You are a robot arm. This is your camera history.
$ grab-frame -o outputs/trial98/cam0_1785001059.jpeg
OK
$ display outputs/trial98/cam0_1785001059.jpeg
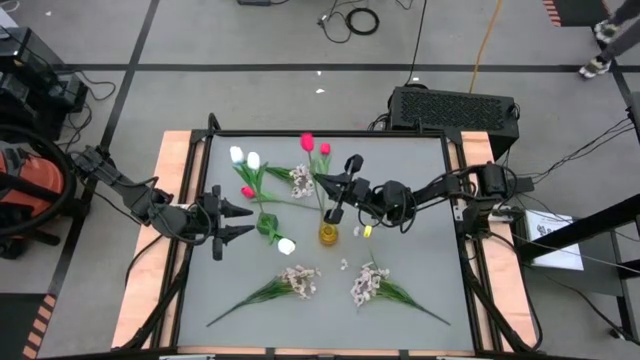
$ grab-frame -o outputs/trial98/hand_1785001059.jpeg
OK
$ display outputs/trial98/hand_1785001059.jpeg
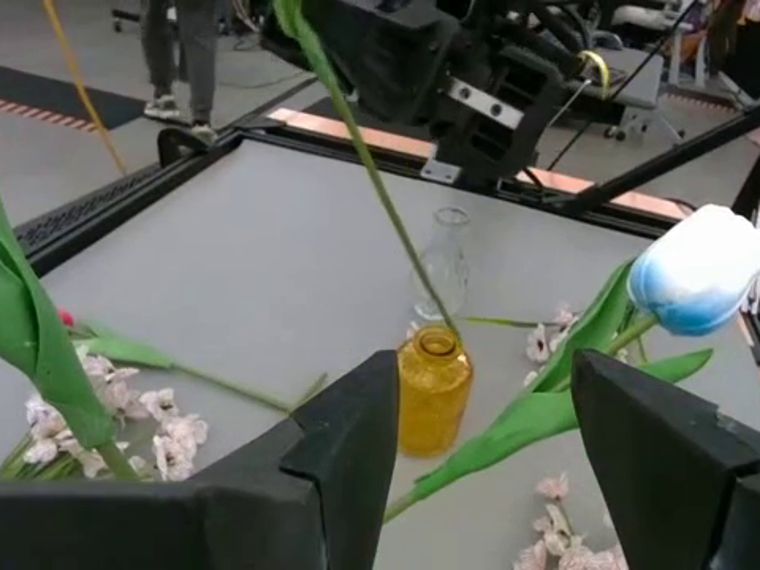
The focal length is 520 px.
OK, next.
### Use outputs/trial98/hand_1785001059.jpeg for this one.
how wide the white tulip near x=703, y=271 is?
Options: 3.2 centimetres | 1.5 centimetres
3.2 centimetres

